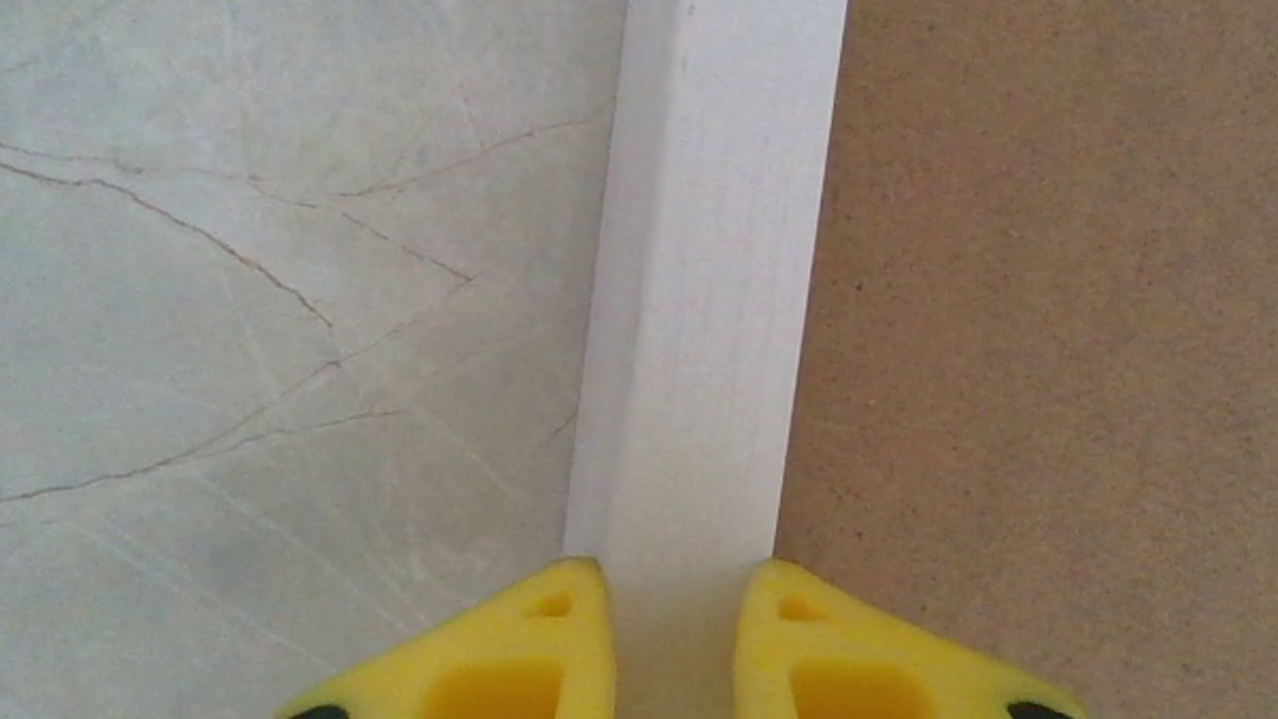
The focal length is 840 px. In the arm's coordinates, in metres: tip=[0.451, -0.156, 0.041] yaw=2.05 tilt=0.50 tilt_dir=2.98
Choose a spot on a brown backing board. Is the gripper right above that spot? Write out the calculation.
Brown backing board: at (1074, 452)
Spot straight below the gripper: (675, 616)
Offset right in the image ~ 0.066 m
Offset up in the image ~ 0.011 m
Image right, in the arm's axes = (cos(yaw), sin(yaw)) = (cos(2.05), sin(2.05)) = (-0.461, 0.887)
Image up, in the arm's axes = (-sin(yaw), cos(yaw)) = (-0.887, -0.461)
Move = offset right * image right + offset up * image up = 0.066 * (-0.461, 0.887) + 0.011 * (-0.887, -0.461) = (-0.040, 0.053) m
Goal = tip + move = (0.451, -0.156) + (-0.040, 0.053) = (0.411, -0.103) m
Distance to move = sqrt((-0.040)**2 + 0.053**2) = 0.066 m
Lined up (within 0.02 m)? 0.066 >= 0.02, so no
